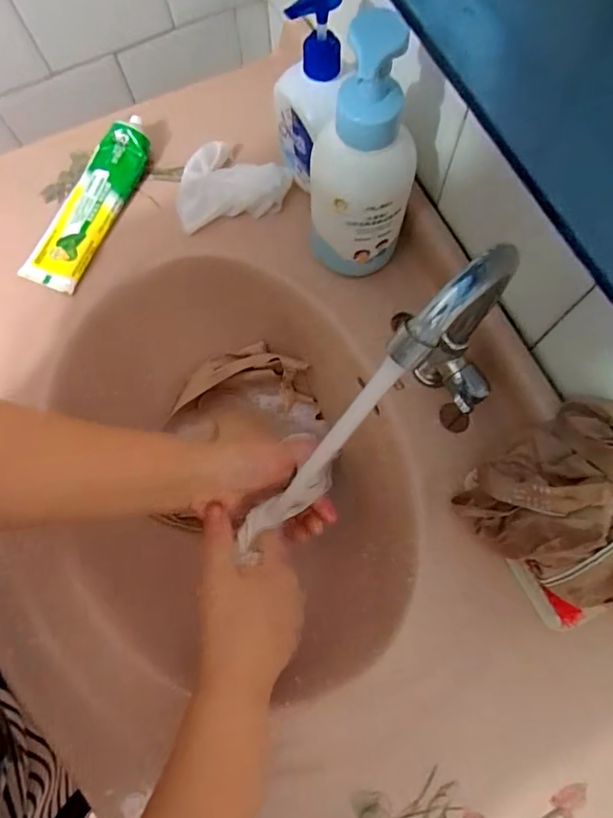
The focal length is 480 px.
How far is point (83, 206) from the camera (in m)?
0.463
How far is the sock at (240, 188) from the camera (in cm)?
48.6
